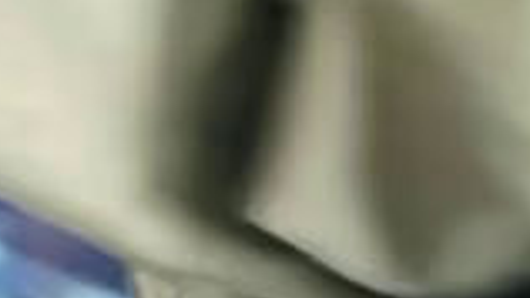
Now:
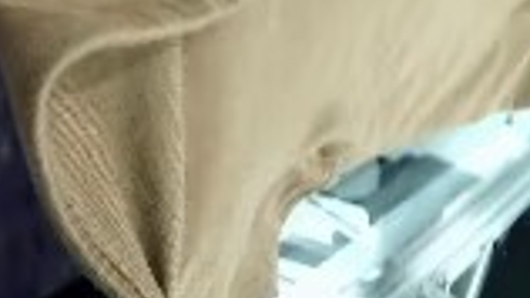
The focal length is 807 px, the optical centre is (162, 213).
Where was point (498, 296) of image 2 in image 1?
out of view
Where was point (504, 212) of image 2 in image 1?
out of view
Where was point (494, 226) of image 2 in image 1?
out of view
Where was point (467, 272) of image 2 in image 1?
out of view
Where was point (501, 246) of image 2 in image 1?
out of view
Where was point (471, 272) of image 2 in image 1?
out of view
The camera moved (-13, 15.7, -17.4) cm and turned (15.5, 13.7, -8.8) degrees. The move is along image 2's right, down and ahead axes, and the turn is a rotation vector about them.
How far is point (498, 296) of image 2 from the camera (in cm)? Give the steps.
In image 1: out of view, so can't triangulate
Depth by eye ~ 70.9 cm
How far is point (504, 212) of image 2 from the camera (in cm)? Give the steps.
In image 1: out of view, so can't triangulate
Depth by eye ~ 68.6 cm
